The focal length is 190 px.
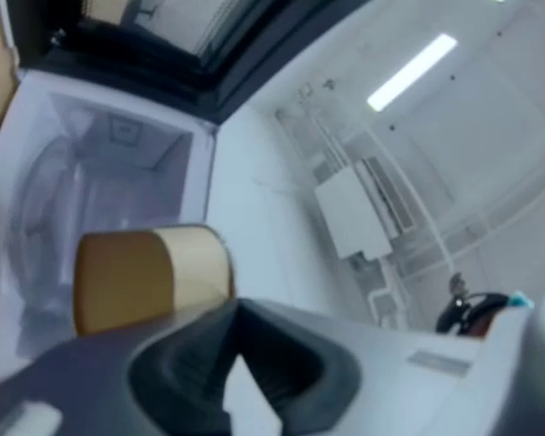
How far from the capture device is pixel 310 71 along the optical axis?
258.7 centimetres

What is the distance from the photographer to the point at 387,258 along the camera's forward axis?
178.1 centimetres

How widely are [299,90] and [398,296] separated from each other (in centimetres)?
312.6

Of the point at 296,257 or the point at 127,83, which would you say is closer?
the point at 127,83

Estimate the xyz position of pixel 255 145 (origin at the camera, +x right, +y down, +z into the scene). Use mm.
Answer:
(-187, -886, 2261)

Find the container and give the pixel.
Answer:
(149,273)

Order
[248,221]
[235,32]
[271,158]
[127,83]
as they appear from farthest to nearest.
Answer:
[271,158], [248,221], [127,83], [235,32]

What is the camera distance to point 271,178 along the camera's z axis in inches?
83.64

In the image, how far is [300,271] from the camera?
174.5cm

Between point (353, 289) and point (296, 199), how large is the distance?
1276 millimetres

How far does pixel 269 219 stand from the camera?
1768mm

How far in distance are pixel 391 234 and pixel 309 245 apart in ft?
2.608

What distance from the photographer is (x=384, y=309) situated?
1702 mm

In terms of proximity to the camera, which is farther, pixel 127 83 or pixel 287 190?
pixel 287 190

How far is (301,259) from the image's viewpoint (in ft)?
6.014

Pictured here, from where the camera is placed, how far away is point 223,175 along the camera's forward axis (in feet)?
5.272

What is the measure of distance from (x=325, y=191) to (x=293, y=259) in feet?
2.989

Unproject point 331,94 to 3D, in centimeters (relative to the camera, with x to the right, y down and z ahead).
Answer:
(91.5, -176.6, 250.7)
